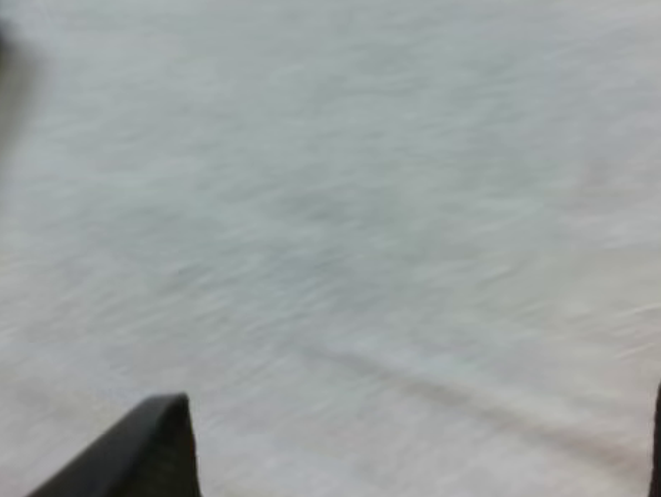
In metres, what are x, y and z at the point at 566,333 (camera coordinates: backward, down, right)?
(-0.356, 0.035, 0.097)

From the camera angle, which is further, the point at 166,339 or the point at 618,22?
the point at 166,339

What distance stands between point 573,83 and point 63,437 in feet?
0.988

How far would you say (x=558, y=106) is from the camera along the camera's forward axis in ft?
1.264

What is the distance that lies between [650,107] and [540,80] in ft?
0.167

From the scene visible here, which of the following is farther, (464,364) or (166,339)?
(166,339)

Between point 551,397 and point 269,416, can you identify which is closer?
point 551,397

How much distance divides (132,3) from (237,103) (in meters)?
0.109

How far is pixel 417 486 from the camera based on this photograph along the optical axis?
365 mm

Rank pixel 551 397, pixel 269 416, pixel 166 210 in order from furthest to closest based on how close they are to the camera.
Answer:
pixel 166 210
pixel 269 416
pixel 551 397

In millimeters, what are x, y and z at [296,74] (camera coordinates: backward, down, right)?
(-452, -90, -18)

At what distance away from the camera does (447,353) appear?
0.375 metres

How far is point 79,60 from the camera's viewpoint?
52.1 centimetres

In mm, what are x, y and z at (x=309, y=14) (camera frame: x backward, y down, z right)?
(-459, -123, -11)

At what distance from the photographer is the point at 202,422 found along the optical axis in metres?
0.416

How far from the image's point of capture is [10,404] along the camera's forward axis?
46.6 centimetres

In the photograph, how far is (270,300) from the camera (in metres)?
0.419

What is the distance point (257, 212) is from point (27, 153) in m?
0.163

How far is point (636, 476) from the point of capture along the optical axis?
0.330 m

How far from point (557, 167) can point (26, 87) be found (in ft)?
1.071

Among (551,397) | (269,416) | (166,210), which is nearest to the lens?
(551,397)

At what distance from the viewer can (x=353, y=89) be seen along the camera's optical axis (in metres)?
0.434

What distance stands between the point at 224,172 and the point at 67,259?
0.101 m
